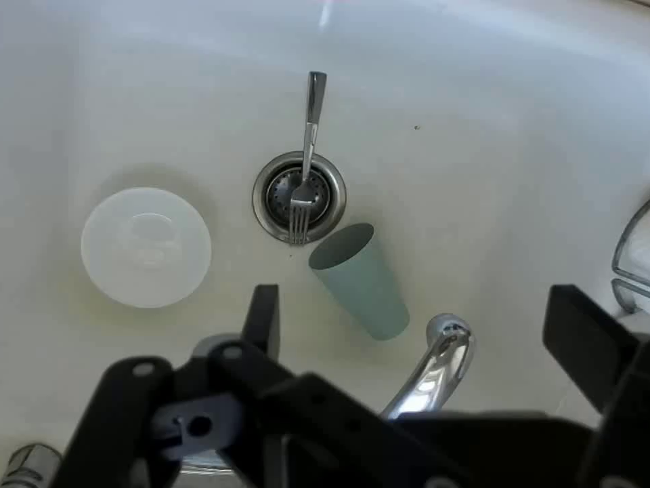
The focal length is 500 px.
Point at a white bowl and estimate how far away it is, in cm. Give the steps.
Location: (146, 248)
Endpoints: (80, 247), (211, 247)
Apparent size = 211 − 80 = 131 px
Real size ≈ 14.2 cm
Depth = focal length × real size / apparent size = 500 × 14.2 / 131 = 54.2 cm
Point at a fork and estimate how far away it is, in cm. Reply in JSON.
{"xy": [311, 143], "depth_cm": 57.6}
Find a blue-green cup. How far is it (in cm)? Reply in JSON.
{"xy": [362, 285], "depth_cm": 57.2}
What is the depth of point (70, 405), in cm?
55.6
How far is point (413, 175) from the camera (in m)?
0.600
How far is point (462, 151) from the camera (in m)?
0.591
